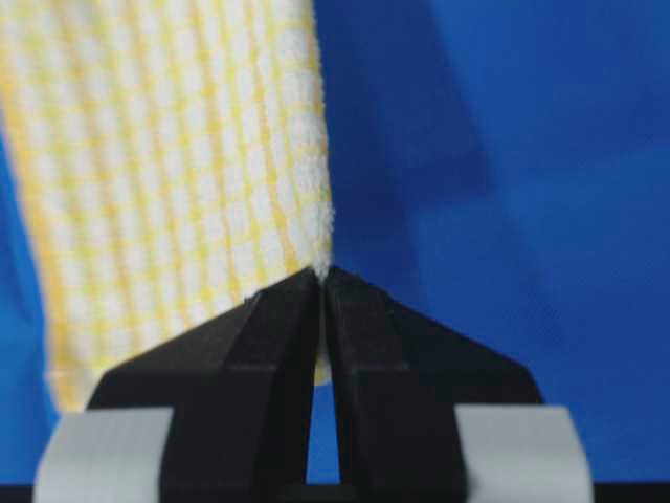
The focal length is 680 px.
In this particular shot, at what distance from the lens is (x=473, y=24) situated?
0.792 feet

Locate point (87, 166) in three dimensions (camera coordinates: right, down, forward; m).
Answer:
(-0.081, -0.031, 0.225)

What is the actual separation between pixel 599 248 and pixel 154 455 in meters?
0.19

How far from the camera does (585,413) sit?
8.81 inches

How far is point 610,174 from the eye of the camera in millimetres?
231

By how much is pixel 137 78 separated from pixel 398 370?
170 millimetres

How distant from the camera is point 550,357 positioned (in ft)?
0.75

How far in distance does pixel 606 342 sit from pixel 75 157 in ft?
0.61

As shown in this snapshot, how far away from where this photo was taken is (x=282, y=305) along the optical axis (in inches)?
4.68

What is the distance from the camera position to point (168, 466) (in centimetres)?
6.9

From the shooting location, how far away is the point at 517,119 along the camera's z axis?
237 mm

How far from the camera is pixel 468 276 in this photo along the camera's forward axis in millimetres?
234

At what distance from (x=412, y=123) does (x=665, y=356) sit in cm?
11.5

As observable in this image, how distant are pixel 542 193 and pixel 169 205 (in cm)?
12.6

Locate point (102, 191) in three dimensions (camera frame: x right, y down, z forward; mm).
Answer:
(-76, -23, 225)

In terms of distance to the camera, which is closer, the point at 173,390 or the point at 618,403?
the point at 173,390

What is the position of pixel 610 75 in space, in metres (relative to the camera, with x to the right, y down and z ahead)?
(0.097, -0.064, 0.234)

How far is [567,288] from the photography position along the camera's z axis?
0.23 meters

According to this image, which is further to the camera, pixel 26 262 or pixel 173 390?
pixel 26 262

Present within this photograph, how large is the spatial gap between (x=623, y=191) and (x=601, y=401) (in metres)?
0.07

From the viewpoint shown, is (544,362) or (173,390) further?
(544,362)
